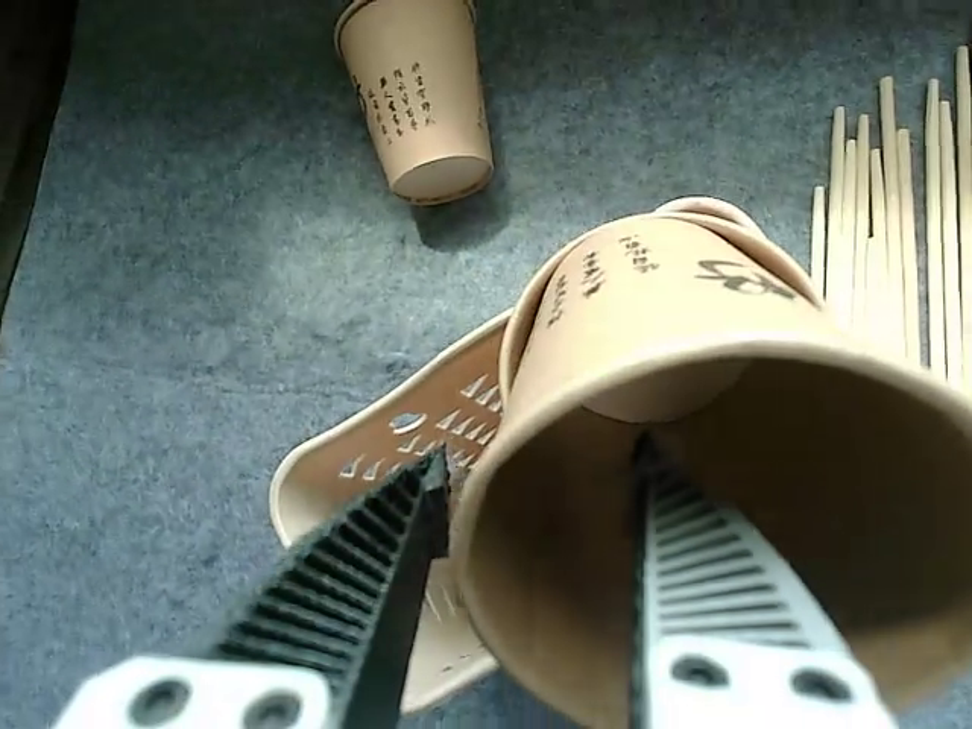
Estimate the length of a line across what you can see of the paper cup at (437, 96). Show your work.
Physical span ≈ 6.0 cm
Endpoints: (361, 107), (482, 91)
Span in the image = sqrt((482 - 361)^2 + (107 - 91)^2) = 122 px
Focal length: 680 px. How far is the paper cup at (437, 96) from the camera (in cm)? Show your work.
Distance from the camera = focal length * physical span / span in the image = 680 * 6.0 / 122 = 33.4 cm
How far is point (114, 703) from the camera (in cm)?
7.2
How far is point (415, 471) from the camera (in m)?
0.128
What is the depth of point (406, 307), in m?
0.368
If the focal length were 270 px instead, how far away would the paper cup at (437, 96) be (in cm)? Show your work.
Distance from the camera = focal length * physical span / span in the image = 270 * 6.0 / 122 = 13.3 cm
